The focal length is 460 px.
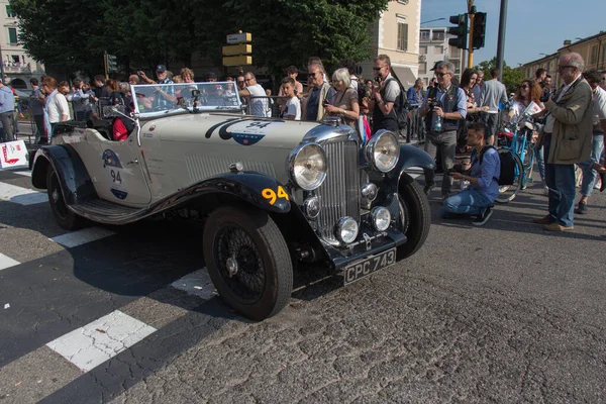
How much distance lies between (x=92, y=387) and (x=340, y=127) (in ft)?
7.92

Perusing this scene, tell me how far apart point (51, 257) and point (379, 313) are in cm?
349

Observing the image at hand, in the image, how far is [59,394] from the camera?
2541 mm

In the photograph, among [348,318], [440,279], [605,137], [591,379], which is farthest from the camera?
[605,137]

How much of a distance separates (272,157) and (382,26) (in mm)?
29000

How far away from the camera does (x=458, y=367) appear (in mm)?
2637

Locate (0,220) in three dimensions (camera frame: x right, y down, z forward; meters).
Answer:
(-4.03, 0.25, 6.08)

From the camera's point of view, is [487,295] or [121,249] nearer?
[487,295]

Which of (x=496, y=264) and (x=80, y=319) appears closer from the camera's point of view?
(x=80, y=319)

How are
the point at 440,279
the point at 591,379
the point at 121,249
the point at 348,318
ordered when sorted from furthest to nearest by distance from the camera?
1. the point at 121,249
2. the point at 440,279
3. the point at 348,318
4. the point at 591,379

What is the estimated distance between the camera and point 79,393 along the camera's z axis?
100.0 inches

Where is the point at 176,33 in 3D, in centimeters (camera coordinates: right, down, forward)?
(-748, -992, 2692)

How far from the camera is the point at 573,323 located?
10.1ft

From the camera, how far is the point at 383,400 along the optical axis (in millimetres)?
2375

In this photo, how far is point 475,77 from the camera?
8953 mm

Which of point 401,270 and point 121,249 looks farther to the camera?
point 121,249

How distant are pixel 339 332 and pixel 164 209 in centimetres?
176

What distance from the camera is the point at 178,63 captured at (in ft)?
115

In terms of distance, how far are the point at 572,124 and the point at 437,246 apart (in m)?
1.94

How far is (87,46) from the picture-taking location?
1189 inches

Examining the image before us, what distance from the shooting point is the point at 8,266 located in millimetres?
4508

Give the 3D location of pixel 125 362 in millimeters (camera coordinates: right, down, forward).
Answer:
(-1101, 994, 2834)

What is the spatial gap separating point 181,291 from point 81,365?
1075mm
